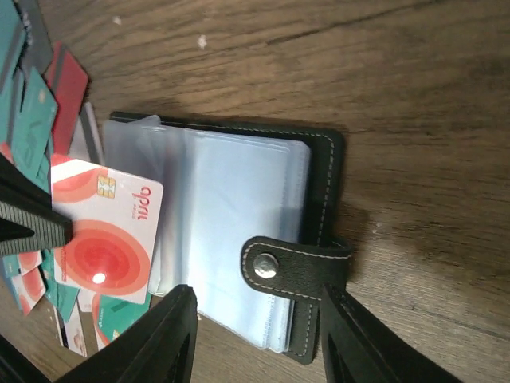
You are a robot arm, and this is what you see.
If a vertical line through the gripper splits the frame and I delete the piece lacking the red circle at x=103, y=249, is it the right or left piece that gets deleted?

Right

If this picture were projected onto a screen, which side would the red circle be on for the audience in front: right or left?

Left

